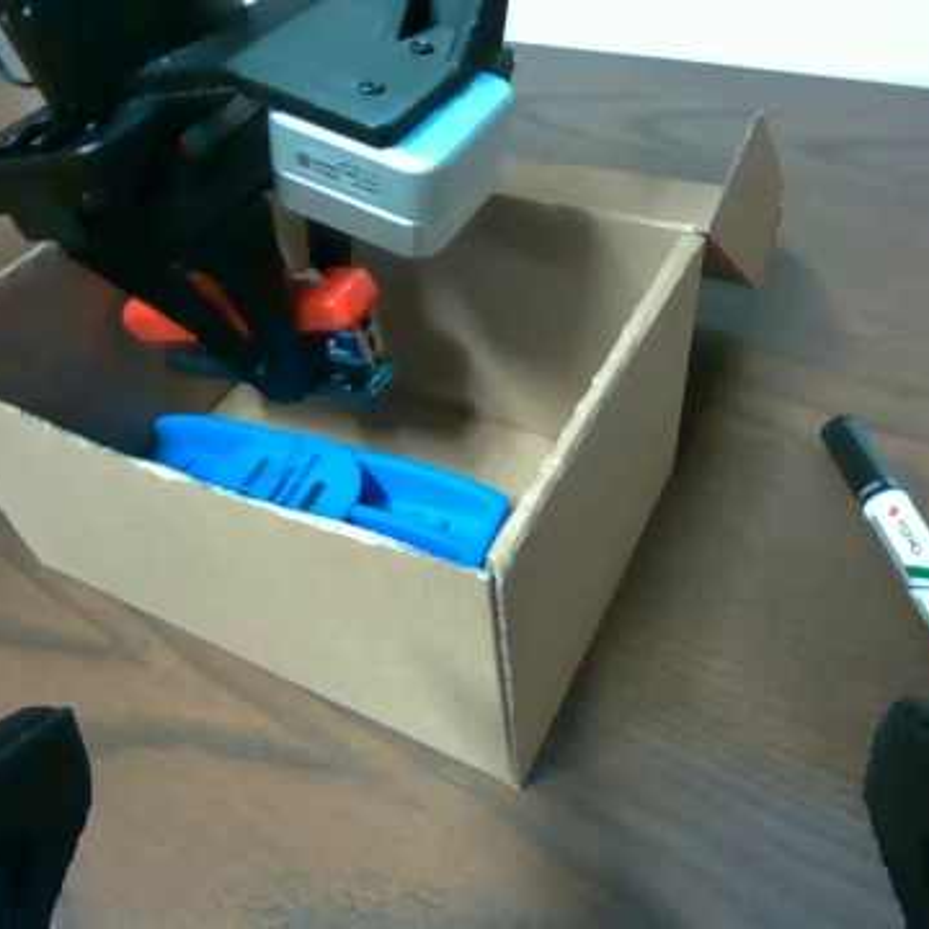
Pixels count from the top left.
[request] How far in front of the tool tip does the box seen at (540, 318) sit along the tool axis, ignoring sideways offset? (Unit: inches)
[reply] The remaining forward travel before the fingers are even with the box is 8.1 inches.
[request] Would the gripper have to move left or right to meet the box?
[reply] Compared with the jaws, the box is off to the right.
